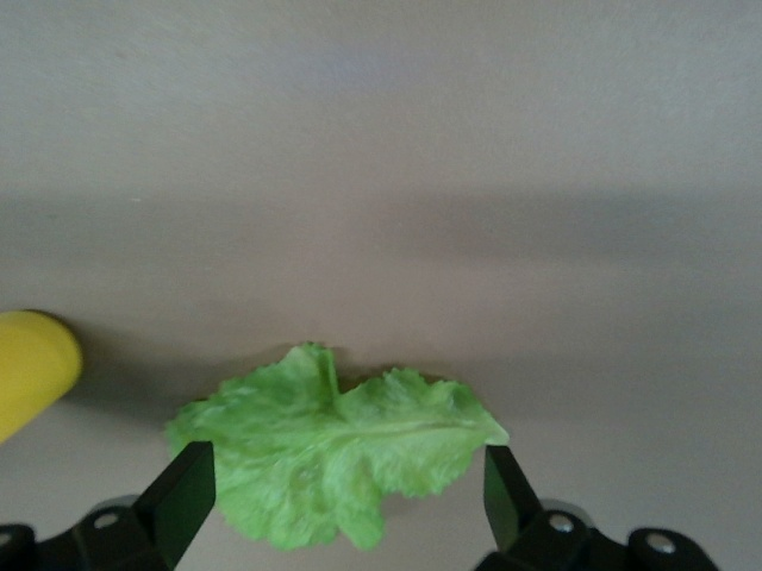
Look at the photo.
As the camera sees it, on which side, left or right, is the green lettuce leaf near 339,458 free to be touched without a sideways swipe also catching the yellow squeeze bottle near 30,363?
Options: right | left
right
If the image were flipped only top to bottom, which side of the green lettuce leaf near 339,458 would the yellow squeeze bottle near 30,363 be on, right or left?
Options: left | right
left
